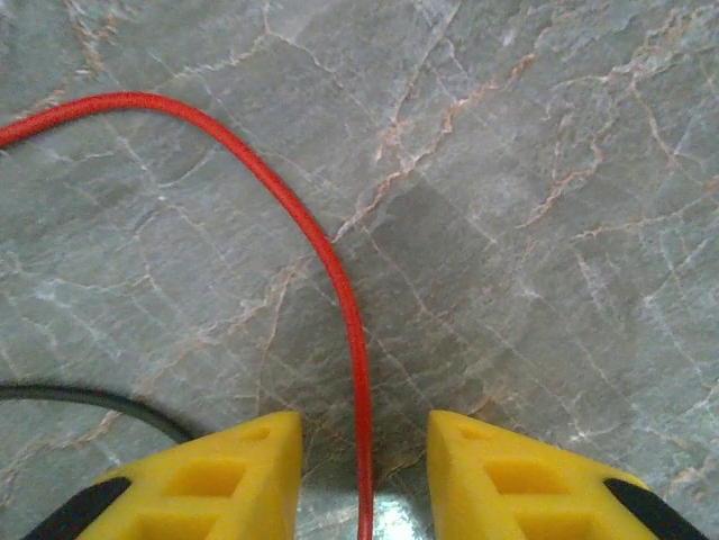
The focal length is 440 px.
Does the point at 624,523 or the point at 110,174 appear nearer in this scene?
the point at 624,523

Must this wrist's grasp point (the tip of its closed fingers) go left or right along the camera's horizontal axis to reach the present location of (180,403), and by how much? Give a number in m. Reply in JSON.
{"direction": "left", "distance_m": 0.042}

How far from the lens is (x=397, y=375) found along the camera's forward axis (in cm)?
9.5

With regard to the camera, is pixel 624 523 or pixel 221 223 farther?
pixel 221 223

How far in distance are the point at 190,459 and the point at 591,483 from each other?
6.1 cm

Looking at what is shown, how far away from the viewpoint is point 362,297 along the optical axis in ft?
0.311

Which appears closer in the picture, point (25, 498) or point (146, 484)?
point (146, 484)

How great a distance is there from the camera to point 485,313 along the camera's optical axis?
0.305 ft

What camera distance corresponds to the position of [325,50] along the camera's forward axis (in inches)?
3.62

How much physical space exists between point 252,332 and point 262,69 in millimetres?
57

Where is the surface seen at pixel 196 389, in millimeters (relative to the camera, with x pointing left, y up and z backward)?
(38, -28, -99)

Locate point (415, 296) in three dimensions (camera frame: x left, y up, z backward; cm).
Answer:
(-1.1, -0.6, -9.4)

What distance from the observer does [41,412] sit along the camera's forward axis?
0.102 meters

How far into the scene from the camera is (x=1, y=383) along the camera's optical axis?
102mm

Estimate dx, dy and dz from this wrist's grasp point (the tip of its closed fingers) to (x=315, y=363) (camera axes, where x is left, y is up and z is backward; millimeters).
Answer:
(11, 14, -3)

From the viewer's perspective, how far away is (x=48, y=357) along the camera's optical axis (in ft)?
0.331

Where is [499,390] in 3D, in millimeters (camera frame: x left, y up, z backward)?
(-29, -27, -94)

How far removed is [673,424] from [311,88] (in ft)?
0.342

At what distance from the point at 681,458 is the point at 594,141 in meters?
0.069

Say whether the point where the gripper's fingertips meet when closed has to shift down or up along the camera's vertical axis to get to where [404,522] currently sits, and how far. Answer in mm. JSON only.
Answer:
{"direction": "down", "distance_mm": 22}

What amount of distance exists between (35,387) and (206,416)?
1.60 inches

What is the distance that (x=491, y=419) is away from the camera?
0.310 ft

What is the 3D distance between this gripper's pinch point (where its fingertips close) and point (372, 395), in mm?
8

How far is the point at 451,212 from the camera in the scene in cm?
9.2

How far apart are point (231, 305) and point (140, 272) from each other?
0.022 m
